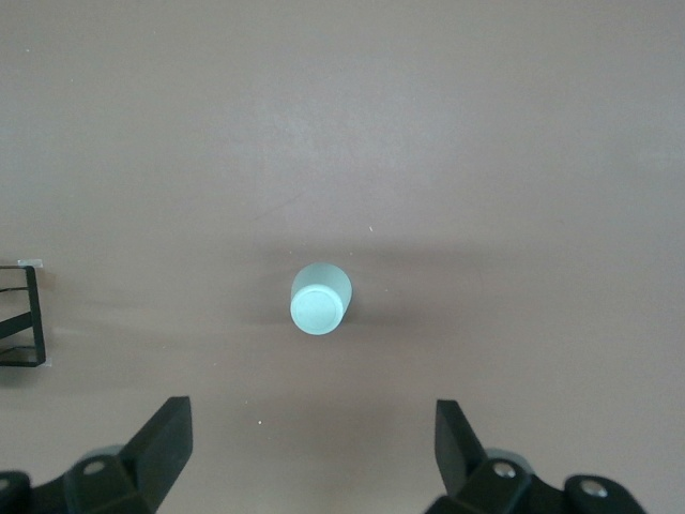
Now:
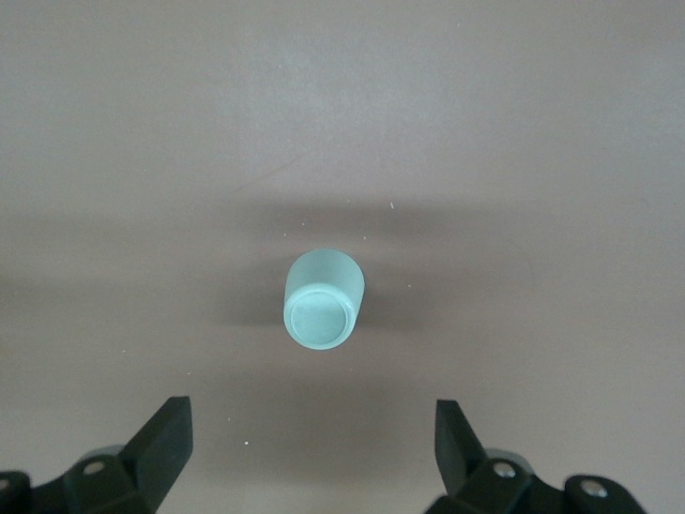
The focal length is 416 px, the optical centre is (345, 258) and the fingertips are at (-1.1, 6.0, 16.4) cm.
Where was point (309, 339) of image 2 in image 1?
[309, 326]
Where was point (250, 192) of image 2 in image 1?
[264, 220]
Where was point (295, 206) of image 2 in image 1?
[298, 230]
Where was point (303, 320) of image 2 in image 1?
[304, 312]
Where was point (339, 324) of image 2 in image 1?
[332, 315]
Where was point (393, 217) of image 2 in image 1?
[373, 238]
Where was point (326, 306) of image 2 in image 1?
[322, 301]
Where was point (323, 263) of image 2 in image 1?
[320, 271]
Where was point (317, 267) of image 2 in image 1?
[315, 273]
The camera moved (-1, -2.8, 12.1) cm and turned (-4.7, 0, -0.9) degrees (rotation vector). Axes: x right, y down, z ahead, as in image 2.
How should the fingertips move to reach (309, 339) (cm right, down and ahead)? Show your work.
In image 1: (309, 326)
Lens distortion: small
With the camera's turn undone = (309, 326) rotated by (4.7, 0, 0.9) degrees = (309, 291)
Parallax in y = 291 - 339 = -48 px
Pixels from centre = 291 - 258 = 33 px
Depth = (focal length * move down - pixels from centre * move ahead) / parallax = (416 * (-2.8) - 33 * 12.1) / (-48) = (-1164.8 - 399.3) / (-48) = -1564.1 / (-48) = 32.6 cm
Right of the camera = (x - centre x) * depth / focal length = (309 - 345) * 32.6 / 416 = -2.8 cm
Down from the camera = (y - centre y) * depth / focal length = (339 - 258) * 32.6 / 416 = 6.3 cm
Offset = (right, down, depth) - fingertips = (-2.8, 6.3, 32.6) - (-1.1, 6.0, 16.4) = (-1.7, 0.3, 16.2) cm
If I closed now, would that point be between the fingertips? no
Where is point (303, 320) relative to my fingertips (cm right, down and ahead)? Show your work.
In image 1: (304, 312)
Lens distortion: small
With the camera's turn undone = (304, 312) rotated by (4.7, 0, 0.9) degrees = (304, 277)
Parallax in y = 277 - 320 = -43 px
Pixels from centre = 277 - 258 = 19 px
Depth = (focal length * move down - pixels from centre * move ahead) / parallax = (416 * (-2.8) - 19 * 12.1) / (-43) = (-1164.8 - 229.9) / (-43) = -1394.7 / (-43) = 32.4 cm
Right of the camera = (x - centre x) * depth / focal length = (303 - 345) * 32.4 / 416 = -3.3 cm
Down from the camera = (y - centre y) * depth / focal length = (320 - 258) * 32.4 / 416 = 4.8 cm
Offset = (right, down, depth) - fingertips = (-3.3, 4.8, 32.4) - (-1.1, 6.0, 16.4) = (-2.2, -1.2, 16.0) cm
If I closed now, would that point be between the fingertips? no
